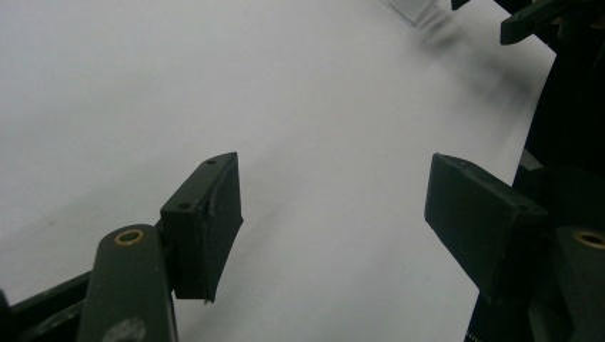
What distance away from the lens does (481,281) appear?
0.264ft

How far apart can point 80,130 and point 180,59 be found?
7.2 cm

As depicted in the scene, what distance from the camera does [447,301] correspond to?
7.01 inches

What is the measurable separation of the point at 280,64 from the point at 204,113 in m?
0.07

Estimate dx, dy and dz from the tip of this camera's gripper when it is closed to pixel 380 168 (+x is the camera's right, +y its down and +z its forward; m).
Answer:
(0.043, -0.008, 0.095)

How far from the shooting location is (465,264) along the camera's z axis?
8.7cm

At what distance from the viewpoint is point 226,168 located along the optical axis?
0.09 metres

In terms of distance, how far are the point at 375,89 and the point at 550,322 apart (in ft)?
0.68

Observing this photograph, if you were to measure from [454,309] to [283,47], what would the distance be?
0.677 feet

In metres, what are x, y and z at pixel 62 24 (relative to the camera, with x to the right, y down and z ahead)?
(-0.131, -0.080, 0.169)

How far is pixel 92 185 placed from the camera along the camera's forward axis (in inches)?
5.37

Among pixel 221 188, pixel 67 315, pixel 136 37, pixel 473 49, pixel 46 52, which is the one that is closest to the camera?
pixel 67 315

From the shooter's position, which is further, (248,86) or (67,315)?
(248,86)

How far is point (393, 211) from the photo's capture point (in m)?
0.20

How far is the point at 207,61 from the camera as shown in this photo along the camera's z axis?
19.5 centimetres

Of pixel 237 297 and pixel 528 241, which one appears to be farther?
pixel 237 297

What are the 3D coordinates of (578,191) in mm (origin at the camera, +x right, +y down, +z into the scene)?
(253, 19, 279)

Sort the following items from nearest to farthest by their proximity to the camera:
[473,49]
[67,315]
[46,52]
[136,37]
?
[67,315], [46,52], [136,37], [473,49]

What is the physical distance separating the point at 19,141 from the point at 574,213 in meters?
0.38

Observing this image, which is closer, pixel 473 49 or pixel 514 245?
pixel 514 245

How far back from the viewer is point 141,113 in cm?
16.2

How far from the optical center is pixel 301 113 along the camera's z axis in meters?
0.20

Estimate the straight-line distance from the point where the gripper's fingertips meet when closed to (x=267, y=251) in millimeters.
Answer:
59

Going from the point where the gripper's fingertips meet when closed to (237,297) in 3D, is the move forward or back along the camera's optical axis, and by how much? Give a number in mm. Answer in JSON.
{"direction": "forward", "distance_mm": 25}

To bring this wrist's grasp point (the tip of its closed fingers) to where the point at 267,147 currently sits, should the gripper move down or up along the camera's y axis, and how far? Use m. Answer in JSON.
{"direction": "up", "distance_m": 0.020}

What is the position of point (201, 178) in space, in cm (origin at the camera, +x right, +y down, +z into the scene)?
(-2.7, 0.2, 8.3)

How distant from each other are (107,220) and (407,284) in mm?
155
